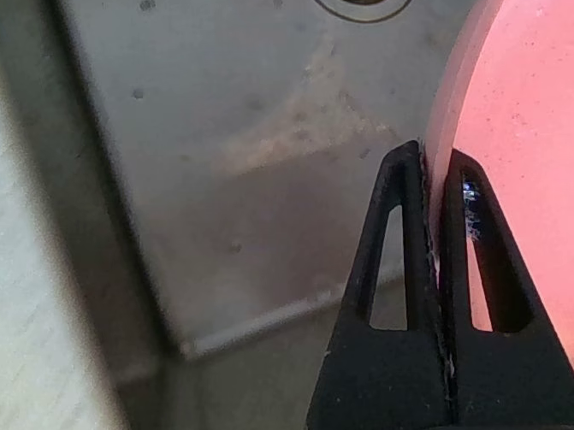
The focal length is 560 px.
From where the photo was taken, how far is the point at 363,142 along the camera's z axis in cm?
43.4

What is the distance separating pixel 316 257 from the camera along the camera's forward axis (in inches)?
16.68

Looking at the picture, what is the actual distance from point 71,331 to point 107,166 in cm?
19.8

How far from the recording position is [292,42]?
16.57 inches

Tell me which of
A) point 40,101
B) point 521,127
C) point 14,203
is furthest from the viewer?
point 40,101

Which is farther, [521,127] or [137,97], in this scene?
[137,97]

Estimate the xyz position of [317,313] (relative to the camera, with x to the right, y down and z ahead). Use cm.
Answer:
(2.5, 7.3, 42.3)

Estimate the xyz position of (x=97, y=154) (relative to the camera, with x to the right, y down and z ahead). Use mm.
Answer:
(-122, -41, 387)

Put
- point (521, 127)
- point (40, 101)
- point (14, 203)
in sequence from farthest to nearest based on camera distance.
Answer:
1. point (40, 101)
2. point (14, 203)
3. point (521, 127)

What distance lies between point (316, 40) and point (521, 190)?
0.308 m

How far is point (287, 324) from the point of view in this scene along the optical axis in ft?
1.358

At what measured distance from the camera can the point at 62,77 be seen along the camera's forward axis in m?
0.383

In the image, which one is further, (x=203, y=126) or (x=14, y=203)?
(x=203, y=126)

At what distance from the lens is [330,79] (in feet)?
1.405

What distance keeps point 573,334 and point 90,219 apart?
12.06 inches

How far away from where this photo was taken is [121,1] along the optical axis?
1.292 ft

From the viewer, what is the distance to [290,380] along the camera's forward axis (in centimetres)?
39.8

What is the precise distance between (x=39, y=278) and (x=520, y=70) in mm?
171

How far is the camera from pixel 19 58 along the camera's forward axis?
37.6cm

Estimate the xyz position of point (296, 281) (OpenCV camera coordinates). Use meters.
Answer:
(0.009, 0.049, 0.418)

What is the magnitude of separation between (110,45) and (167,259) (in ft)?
0.490

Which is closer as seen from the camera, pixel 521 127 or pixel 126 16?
pixel 521 127

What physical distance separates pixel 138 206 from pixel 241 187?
0.070 meters
